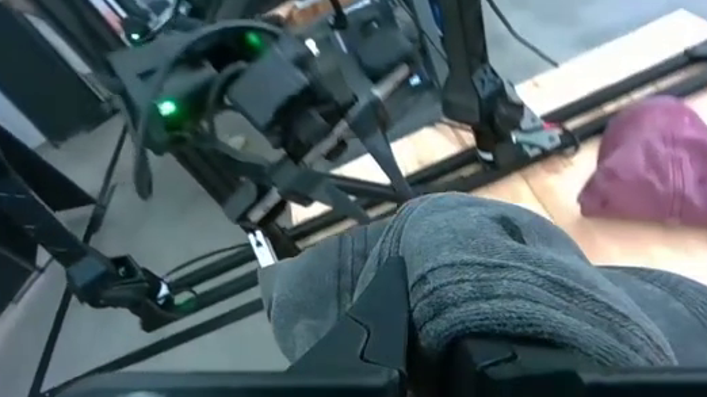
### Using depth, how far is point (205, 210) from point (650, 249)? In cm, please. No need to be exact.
~221 cm

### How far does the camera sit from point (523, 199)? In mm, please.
~611 mm

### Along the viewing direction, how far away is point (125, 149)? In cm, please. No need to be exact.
~329 cm

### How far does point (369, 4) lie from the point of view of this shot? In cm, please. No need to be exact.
~143 cm

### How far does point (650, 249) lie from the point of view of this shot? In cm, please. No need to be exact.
~49 cm

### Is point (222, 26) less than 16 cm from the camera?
No

